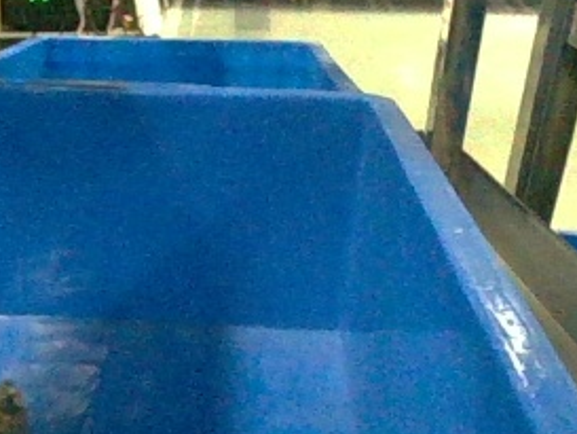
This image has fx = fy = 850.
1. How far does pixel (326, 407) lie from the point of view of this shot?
0.511 meters.
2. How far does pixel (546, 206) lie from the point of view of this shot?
1.024 meters.
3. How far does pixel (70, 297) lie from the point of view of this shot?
0.588 meters.
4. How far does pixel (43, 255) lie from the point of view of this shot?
0.578 meters.
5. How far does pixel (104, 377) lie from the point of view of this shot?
0.525 meters.
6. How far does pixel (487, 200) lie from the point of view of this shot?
0.893 meters.
